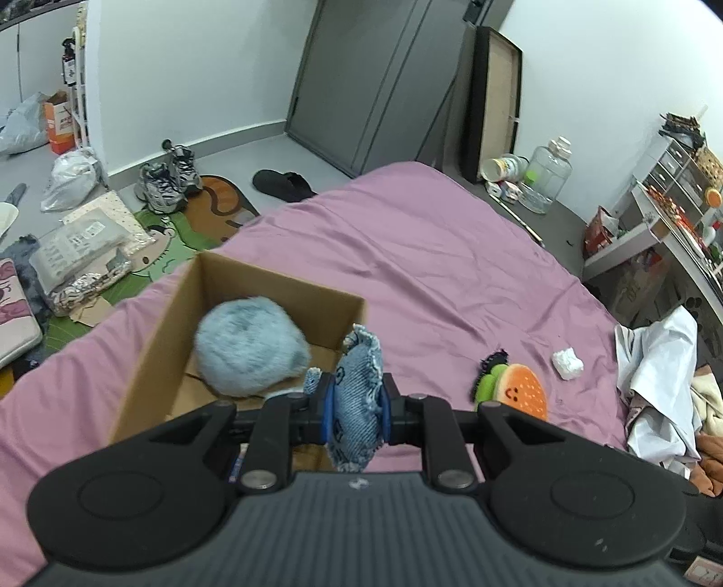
**Question:** What distance is the spot at pixel [236, 156] from the camera at? (in mm) Digits only.
**Answer:** 1288

**Question:** Can you tell how far the spot at pixel [349, 185] is from the camera? (in mm) Digits only.
**Answer:** 536

**Question:** Which is farther away in this picture, the spot at pixel [579, 388] or the spot at pixel [214, 216]?
**Answer:** spot at pixel [214, 216]

**Question:** Give me the range from the camera to the spot at pixel [488, 571]. (in mm) Digits only.
**Answer:** 36

**Question:** Give the depth of the spot at pixel [604, 87] relative to the camera. (in mm) Digits only.
**Answer:** 643

**Question:** Estimate the distance that separates the spot at pixel [236, 156] and the spot at pixel [326, 235]. (in mm) Digits only.
**Answer:** 1111

**Question:** What is the distance between the spot at pixel [349, 185] and the spot at pixel [604, 87], measured point to point? (in mm) Digits only.
**Answer:** 885

**Question:** Distance from camera to the spot at pixel [326, 235]: does it exceed 300 millimetres? Yes or no?
**Answer:** yes

